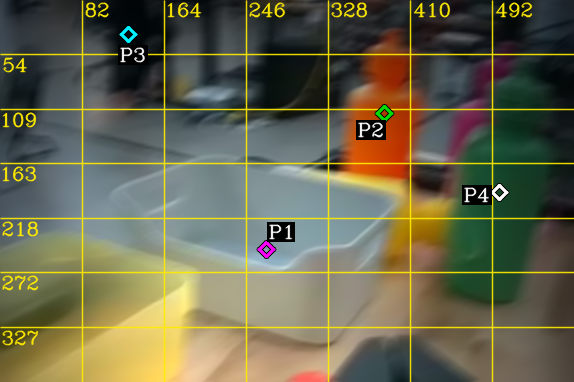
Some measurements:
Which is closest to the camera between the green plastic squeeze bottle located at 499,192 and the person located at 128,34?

the green plastic squeeze bottle

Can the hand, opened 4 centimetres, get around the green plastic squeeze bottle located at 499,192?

no

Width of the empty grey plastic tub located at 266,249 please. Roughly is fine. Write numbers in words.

twenty centimetres

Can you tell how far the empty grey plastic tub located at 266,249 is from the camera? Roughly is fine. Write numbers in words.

fifty-seven centimetres

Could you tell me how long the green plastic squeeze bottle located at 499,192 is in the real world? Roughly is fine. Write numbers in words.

twenty centimetres

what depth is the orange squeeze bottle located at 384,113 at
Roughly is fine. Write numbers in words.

sixty-three centimetres

